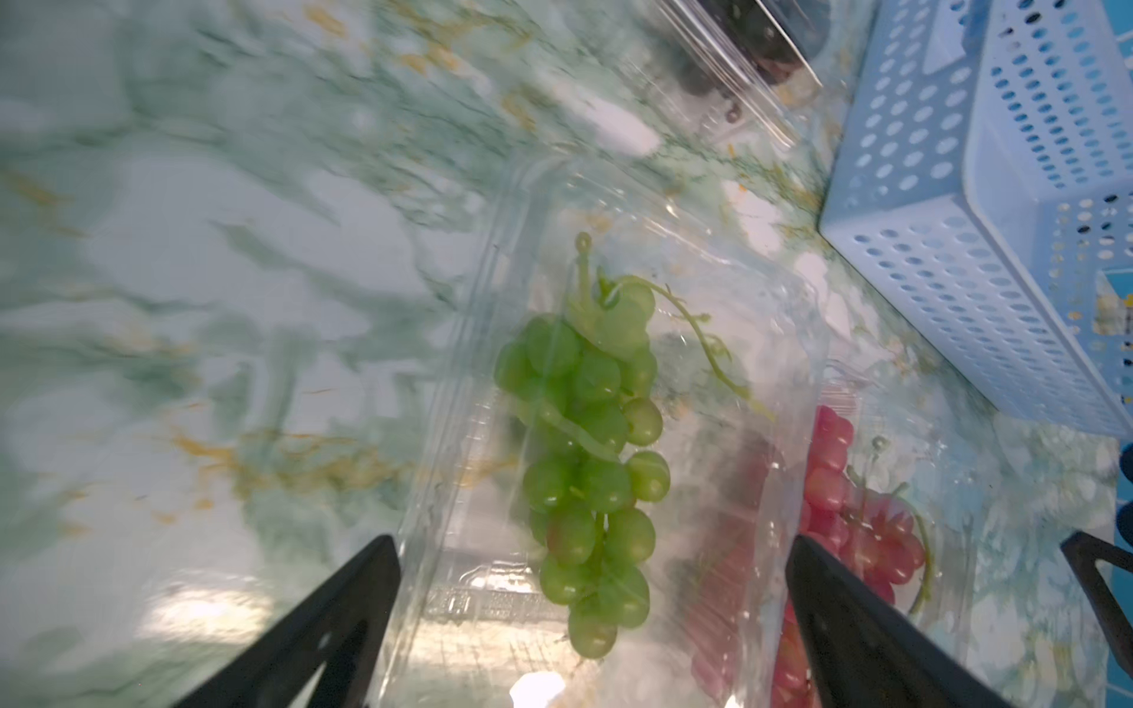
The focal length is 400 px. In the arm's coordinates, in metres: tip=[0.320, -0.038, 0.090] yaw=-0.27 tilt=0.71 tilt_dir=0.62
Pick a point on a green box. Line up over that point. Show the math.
Green box: pixel (467, 430)
Where the gripper would land: (493, 473)
Gap right in the picture ≈ -0.011 m
Gap up in the picture ≈ 0.018 m
Picture right, in the arm's axes = (cos(yaw), sin(yaw)) = (cos(-0.27), sin(-0.27)) = (0.964, -0.267)
Picture up, in the arm's axes = (-sin(yaw), cos(yaw)) = (0.267, 0.964)
Move = gap right · picture right + gap up · picture up = -0.011 · (0.964, -0.267) + 0.018 · (0.267, 0.964) = (-0.006, 0.020) m
Target = tip + move = (0.320, -0.038) + (-0.006, 0.020) = (0.314, -0.018) m
Distance to move = √((-0.006)² + 0.020²) = 0.021 m
Lined up already (within 0.02 m)? 0.021 ≥ 0.02, so no
